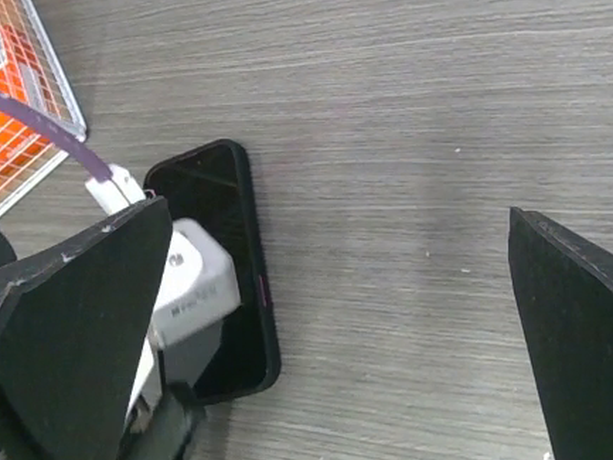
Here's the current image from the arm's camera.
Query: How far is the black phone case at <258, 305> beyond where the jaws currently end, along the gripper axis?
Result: Along the tool axis, the black phone case at <258, 305> sits beyond the tool tip by 7.1 centimetres.
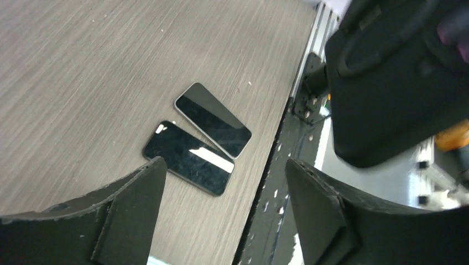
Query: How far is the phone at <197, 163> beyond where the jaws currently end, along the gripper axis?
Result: Along the tool axis, the phone at <197, 163> sits beyond the tool tip by 13.4 centimetres.
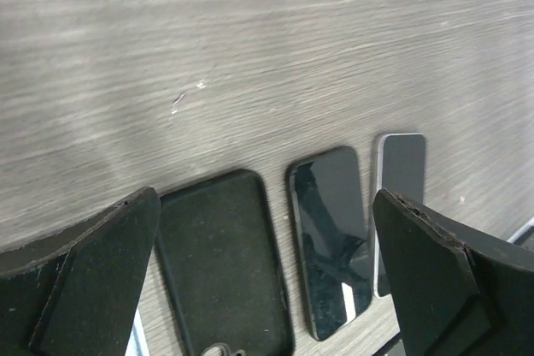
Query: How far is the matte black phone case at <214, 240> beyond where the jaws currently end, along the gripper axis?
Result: Along the tool axis, the matte black phone case at <214, 240> sits beyond the tool tip by 2.6 centimetres.
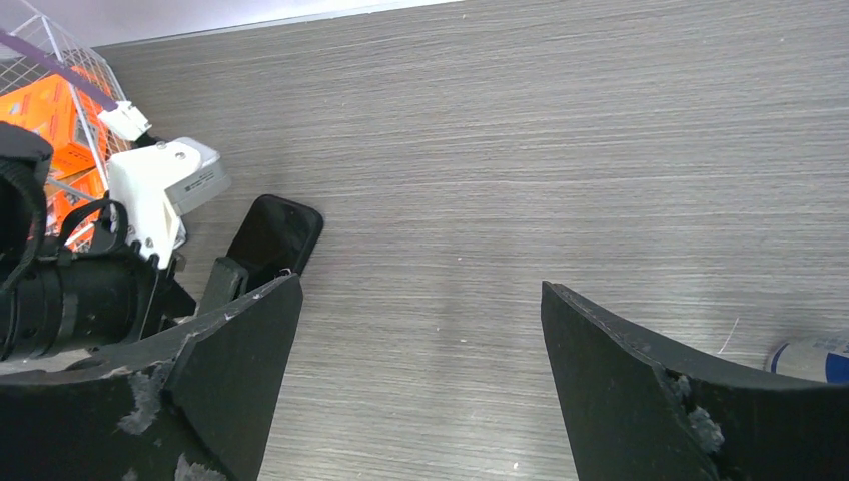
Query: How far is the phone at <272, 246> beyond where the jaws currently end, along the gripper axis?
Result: Along the tool axis, the phone at <272, 246> sits beyond the tool tip by 16.0 centimetres.
